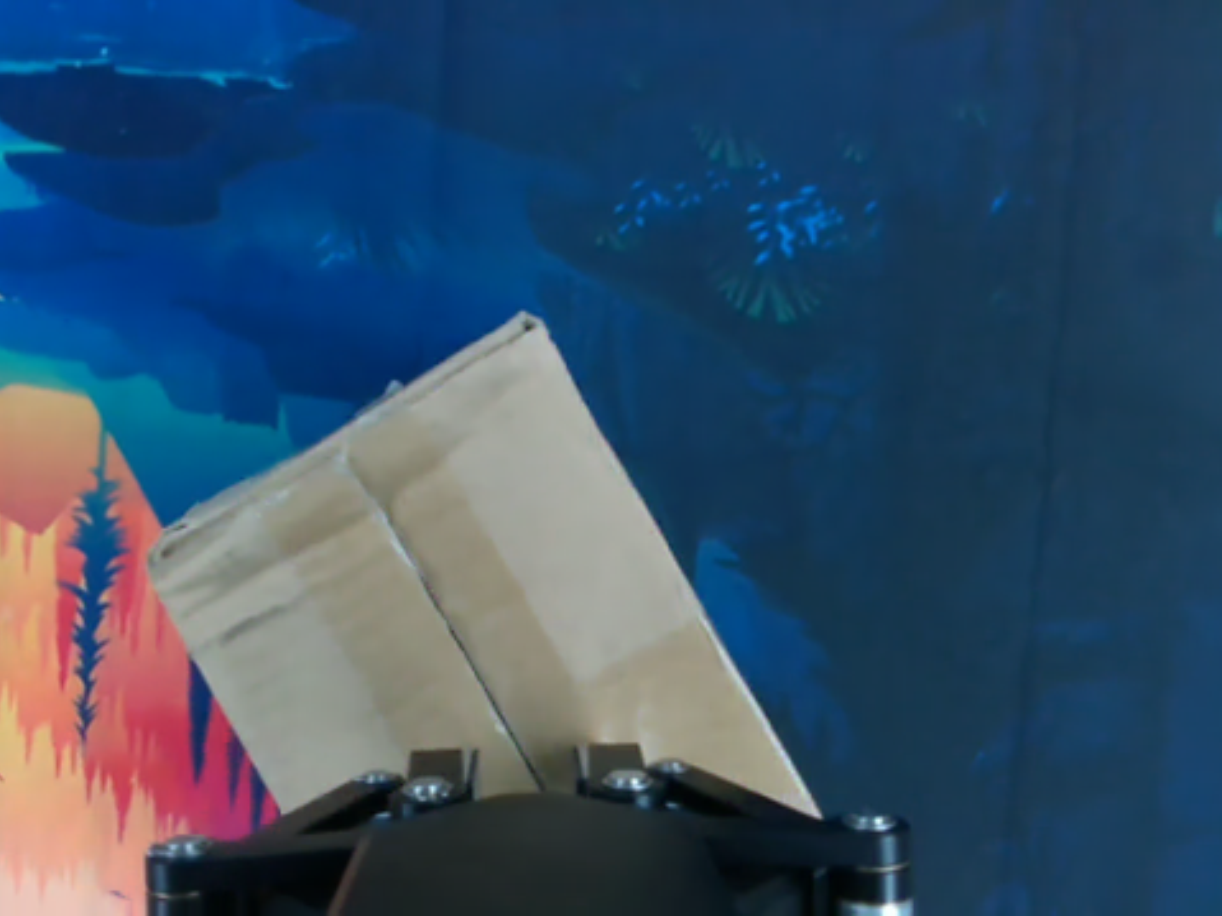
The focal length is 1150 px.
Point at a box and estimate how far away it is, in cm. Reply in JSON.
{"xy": [427, 593], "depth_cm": 23.7}
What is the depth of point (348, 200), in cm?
40.7
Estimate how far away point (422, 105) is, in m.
0.406
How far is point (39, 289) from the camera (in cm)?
41.1
